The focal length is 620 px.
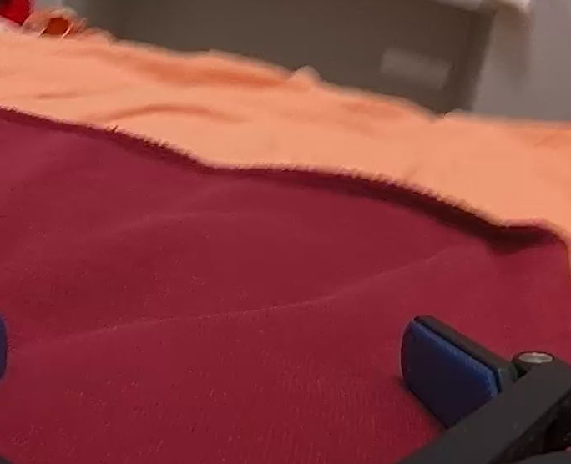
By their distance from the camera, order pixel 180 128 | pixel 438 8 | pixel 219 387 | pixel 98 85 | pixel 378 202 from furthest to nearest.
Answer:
pixel 438 8, pixel 98 85, pixel 180 128, pixel 378 202, pixel 219 387

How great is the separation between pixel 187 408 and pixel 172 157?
21.3 centimetres

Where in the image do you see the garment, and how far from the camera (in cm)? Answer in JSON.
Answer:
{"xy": [198, 243], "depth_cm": 23.3}

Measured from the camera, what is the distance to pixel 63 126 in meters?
0.334

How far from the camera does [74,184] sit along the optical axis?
258mm

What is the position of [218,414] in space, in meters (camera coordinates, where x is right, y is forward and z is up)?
(-0.014, 0.132, -0.040)

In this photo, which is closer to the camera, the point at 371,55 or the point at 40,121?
the point at 40,121

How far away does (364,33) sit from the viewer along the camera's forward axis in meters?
2.270

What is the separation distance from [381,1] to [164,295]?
7.350 ft

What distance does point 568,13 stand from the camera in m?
1.616

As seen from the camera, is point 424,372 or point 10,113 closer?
point 424,372

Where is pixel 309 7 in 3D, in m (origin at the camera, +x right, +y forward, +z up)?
(0.103, 2.271, 0.851)

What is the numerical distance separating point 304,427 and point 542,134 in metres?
0.596

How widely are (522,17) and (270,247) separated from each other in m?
1.681

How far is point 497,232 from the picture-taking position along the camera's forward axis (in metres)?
0.302

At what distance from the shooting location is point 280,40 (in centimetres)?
233.2

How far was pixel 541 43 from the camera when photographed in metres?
1.660

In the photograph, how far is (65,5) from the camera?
1941mm
